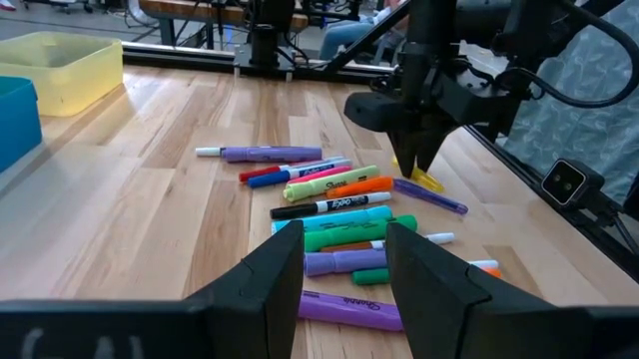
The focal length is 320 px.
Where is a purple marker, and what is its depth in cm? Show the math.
Location: (322, 307)
Opposite edges: (349, 324), (354, 298)
Apparent size = sqrt((354 - 349)**2 + (324 - 298)**2) = 26 px
Physical size ~ 1.8 cm
Distance = focal length * physical size / apparent size = 320 * 1.8 / 26 = 22.2 cm
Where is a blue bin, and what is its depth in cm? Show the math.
Location: (21, 131)
Opposite edges: (20, 78), (20, 157)
Apparent size = 157 - 78 = 79 px
Physical size ~ 9.0 cm
Distance = focal length * physical size / apparent size = 320 * 9.0 / 79 = 36.5 cm
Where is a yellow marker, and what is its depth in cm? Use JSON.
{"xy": [426, 180], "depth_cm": 40.4}
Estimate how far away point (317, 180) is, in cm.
36.0
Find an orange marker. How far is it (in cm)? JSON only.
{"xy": [380, 183], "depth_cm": 38.2}
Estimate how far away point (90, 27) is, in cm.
361.7
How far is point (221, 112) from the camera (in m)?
0.521
